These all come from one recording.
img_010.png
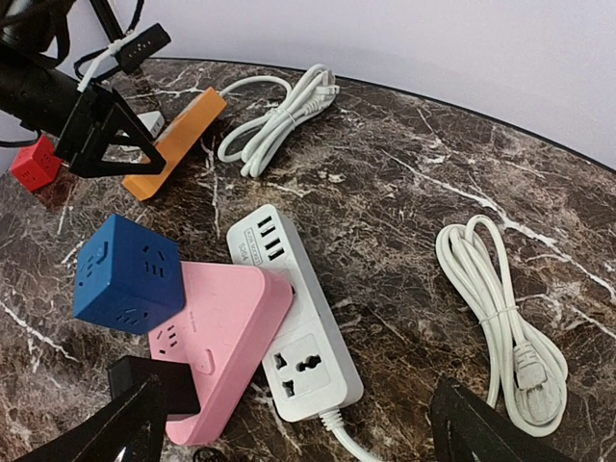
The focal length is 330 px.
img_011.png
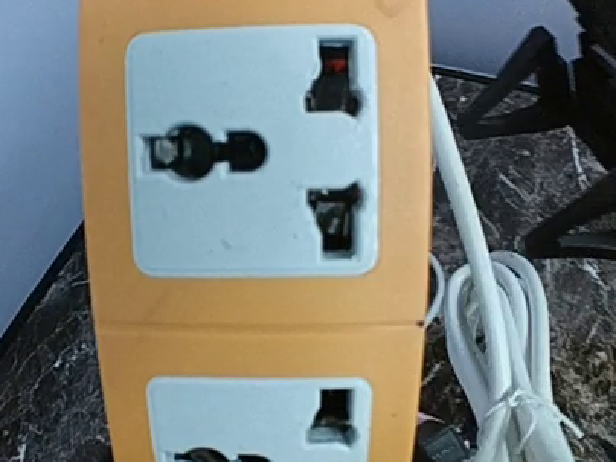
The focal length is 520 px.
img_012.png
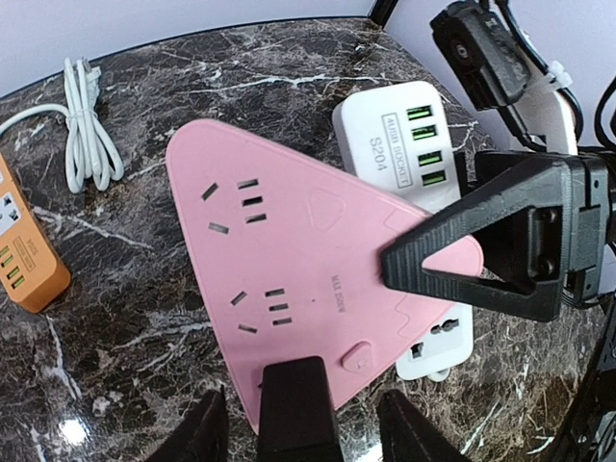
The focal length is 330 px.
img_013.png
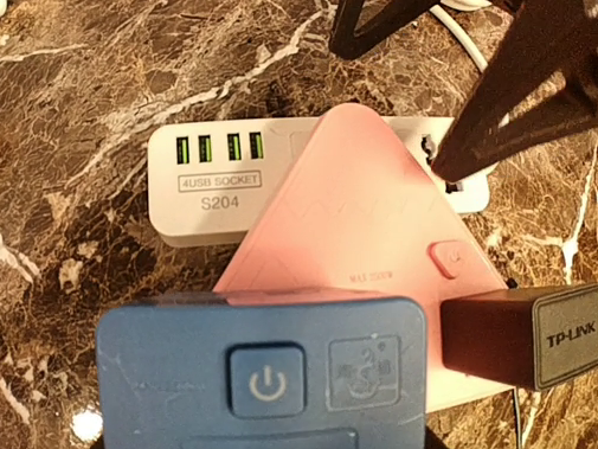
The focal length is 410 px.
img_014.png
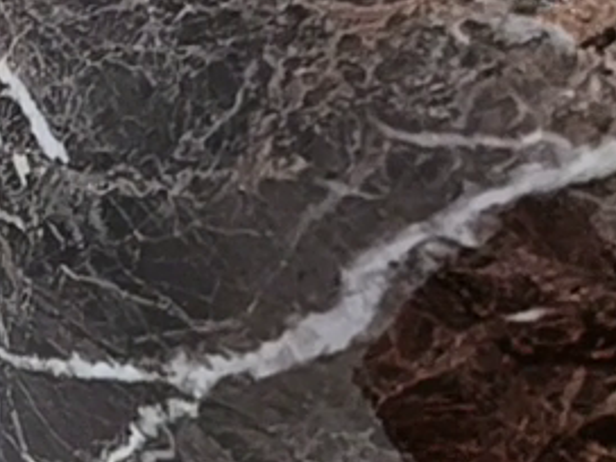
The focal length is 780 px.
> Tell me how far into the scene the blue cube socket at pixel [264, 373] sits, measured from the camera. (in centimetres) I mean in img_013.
6.2 centimetres.
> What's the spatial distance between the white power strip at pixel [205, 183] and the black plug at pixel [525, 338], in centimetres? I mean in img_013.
12.7 centimetres.
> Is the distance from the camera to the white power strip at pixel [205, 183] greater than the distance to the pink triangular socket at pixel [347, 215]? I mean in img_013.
Yes.
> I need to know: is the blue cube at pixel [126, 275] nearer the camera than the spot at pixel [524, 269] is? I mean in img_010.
Yes.
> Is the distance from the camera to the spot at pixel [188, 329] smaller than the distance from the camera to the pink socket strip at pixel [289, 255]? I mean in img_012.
No.
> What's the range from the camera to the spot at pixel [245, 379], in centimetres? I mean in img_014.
14.4 centimetres.
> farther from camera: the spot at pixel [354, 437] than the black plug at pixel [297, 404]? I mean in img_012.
Yes.
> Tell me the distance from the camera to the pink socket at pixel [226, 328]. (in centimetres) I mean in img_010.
19.0 centimetres.
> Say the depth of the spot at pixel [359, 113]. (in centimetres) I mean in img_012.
13.7 centimetres.
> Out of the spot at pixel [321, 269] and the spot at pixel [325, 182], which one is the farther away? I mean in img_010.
The spot at pixel [325, 182].
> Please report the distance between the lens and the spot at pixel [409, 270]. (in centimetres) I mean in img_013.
13.7 centimetres.
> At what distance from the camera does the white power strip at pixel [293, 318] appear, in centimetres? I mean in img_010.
20.6 centimetres.
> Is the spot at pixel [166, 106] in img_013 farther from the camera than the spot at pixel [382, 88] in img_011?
Yes.
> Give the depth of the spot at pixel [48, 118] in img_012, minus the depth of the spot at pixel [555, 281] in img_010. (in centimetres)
5.4 centimetres.
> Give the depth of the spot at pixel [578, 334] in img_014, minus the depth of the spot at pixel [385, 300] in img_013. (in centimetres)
3.1 centimetres.
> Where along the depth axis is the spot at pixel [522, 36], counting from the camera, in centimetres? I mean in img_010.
26.2 centimetres.
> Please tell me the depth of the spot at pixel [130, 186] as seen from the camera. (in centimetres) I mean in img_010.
32.5 centimetres.
